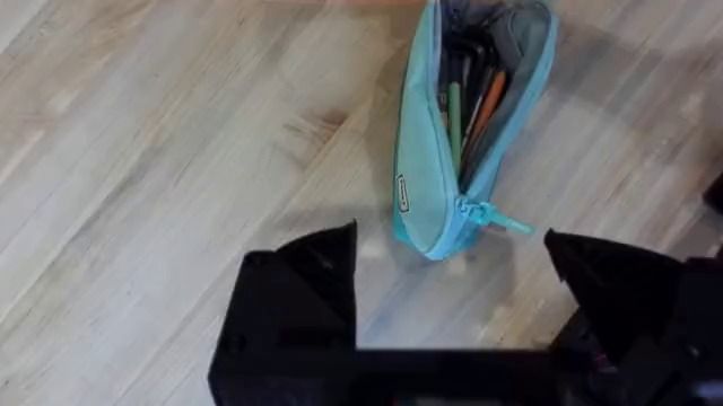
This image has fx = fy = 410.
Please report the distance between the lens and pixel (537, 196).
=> 40.2 centimetres
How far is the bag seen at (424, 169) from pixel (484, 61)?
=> 13.4 centimetres
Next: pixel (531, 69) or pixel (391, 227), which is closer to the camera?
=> pixel (531, 69)
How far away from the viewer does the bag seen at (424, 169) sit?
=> 33.2 centimetres
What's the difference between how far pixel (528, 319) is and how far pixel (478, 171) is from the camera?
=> 7.3 centimetres
